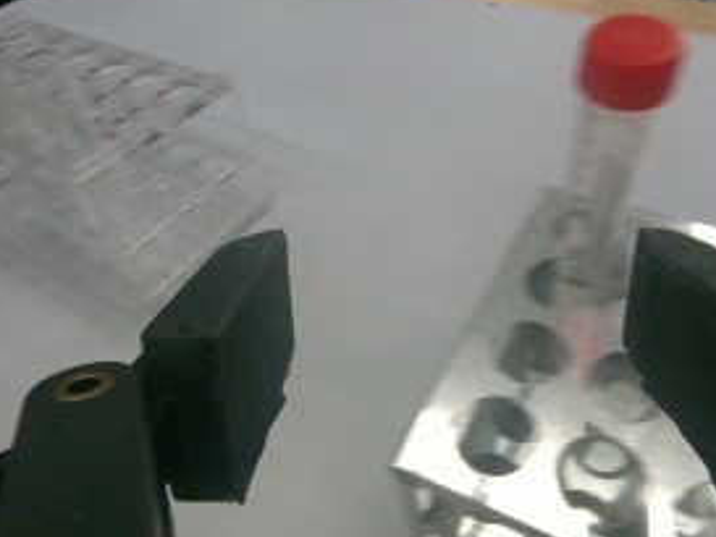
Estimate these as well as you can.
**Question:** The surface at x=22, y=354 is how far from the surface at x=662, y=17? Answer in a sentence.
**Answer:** I get 18.5 inches.

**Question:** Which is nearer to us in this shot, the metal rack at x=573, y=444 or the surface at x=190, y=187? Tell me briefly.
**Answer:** The metal rack at x=573, y=444.

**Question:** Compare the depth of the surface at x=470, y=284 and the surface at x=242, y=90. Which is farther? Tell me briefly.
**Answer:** Looks like the surface at x=242, y=90.

